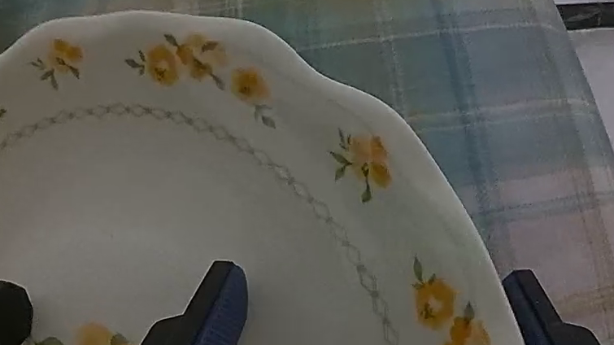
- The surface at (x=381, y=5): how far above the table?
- roughly 0.0cm
